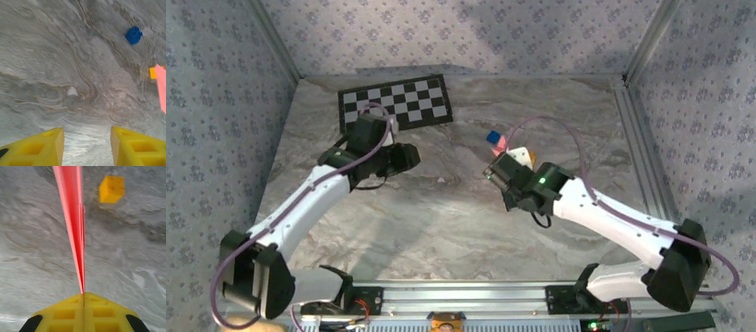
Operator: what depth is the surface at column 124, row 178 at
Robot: 0.278 m
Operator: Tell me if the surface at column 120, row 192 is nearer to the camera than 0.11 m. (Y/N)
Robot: N
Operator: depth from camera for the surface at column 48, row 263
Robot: 0.236 m
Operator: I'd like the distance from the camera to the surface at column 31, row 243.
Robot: 0.233 m
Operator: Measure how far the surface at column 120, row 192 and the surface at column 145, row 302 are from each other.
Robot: 0.215 m
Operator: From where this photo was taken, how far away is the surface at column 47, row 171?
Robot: 0.248 m
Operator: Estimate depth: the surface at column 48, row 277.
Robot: 0.234 m
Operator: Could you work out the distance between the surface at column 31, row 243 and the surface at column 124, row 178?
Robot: 0.228 m
